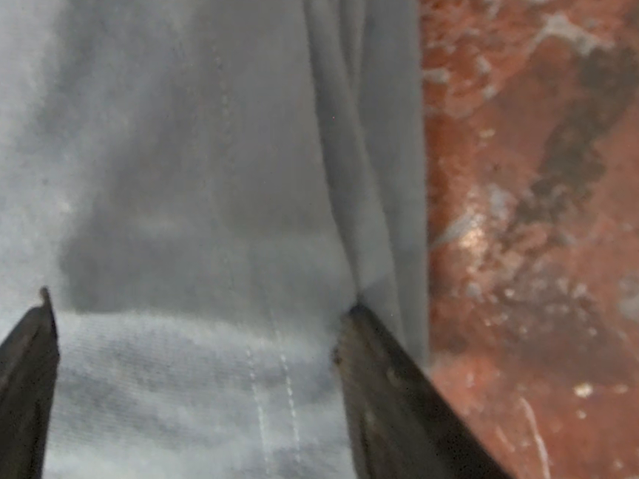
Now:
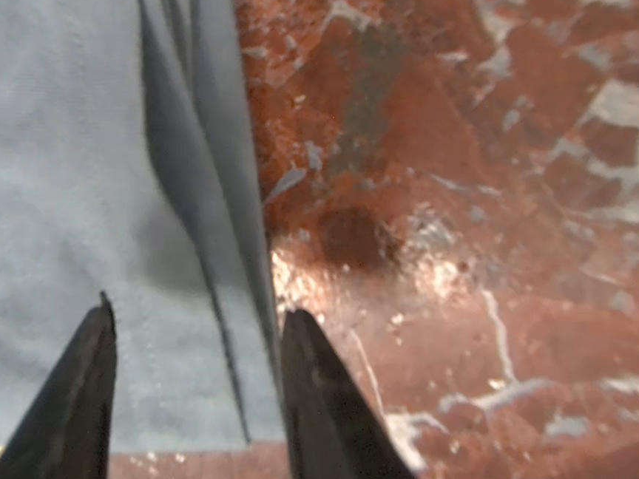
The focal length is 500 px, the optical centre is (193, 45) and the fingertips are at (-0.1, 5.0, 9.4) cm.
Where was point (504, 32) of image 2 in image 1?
out of view
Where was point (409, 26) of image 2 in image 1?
out of view
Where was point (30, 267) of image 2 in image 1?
[147, 311]
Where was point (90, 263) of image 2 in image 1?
[222, 315]
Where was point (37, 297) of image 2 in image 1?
[157, 342]
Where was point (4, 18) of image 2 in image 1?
[126, 35]
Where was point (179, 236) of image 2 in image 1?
[341, 289]
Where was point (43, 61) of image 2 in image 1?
[172, 86]
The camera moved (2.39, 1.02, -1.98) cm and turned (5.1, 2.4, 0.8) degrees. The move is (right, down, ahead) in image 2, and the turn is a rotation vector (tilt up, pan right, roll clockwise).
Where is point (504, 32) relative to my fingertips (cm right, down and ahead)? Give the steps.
Same point in image 1: out of view, so can't triangulate
Depth: about 9.4 cm
Right of the camera = (x - centre x) * depth / focal length = (504 - 193) * 9.4 / 500 = 5.8 cm
Down from the camera = (y - centre y) * depth / focal length = (32 - 45) * 9.4 / 500 = -0.2 cm
From the fingertips = (right, down, depth) - fingertips = (5.8, -0.2, 9.4) - (-0.1, 5.0, 9.4) = (5.9, -5.2, 0.0) cm
If I closed now, would that point be between the fingertips? no
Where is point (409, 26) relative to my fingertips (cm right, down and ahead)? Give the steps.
Same point in image 1: out of view, so can't triangulate
Depth: about 9.7 cm
Right of the camera = (x - centre x) * depth / focal length = (409 - 193) * 9.7 / 500 = 4.2 cm
Down from the camera = (y - centre y) * depth / focal length = (26 - 45) * 9.7 / 500 = -0.4 cm
From the fingertips = (right, down, depth) - fingertips = (4.2, -0.4, 9.7) - (-0.1, 5.0, 9.4) = (4.3, -5.4, 0.3) cm
If I closed now, would that point be between the fingertips? no
